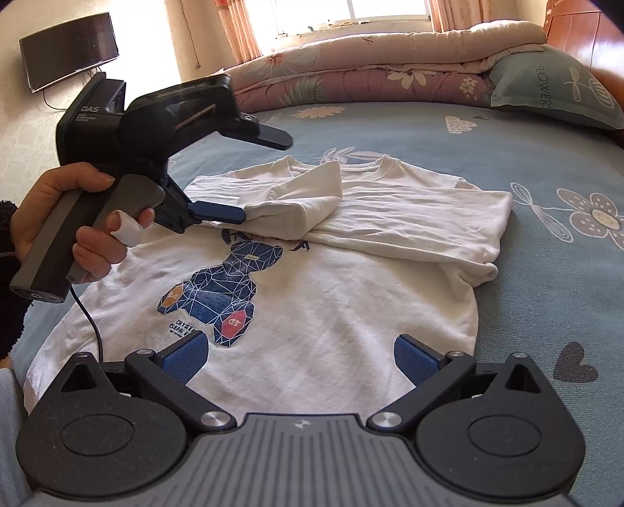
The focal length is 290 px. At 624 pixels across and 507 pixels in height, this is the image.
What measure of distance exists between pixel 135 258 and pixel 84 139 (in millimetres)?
218

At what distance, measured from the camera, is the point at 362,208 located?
11.61 inches

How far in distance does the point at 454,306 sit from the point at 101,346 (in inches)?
12.30

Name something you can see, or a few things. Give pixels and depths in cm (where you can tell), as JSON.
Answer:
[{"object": "rolled pink quilt", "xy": [370, 70], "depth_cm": 71.8}, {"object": "white long-sleeved sweatshirt", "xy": [332, 312], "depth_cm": 21.0}, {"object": "wall-mounted TV", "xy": [68, 50]}, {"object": "grey-green pillow", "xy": [553, 89]}, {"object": "blue flowered bedspread", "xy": [546, 156]}]

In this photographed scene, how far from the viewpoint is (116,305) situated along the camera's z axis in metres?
0.274

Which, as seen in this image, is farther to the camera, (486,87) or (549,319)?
(486,87)

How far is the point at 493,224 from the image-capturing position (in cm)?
22.4

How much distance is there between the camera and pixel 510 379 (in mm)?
66

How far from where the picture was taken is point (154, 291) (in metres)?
0.273

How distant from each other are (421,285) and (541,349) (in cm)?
10.6

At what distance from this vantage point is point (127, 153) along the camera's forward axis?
160mm

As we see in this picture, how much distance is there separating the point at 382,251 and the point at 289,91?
841 mm

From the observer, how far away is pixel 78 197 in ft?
0.471

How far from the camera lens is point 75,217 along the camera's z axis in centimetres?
13.9

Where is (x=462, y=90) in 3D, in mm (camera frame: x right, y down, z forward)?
(445, -490, 602)

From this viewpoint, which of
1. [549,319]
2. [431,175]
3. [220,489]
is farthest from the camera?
[431,175]

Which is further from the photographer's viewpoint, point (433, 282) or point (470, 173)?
point (470, 173)

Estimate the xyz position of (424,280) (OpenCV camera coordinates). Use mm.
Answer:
(93, 10, 208)
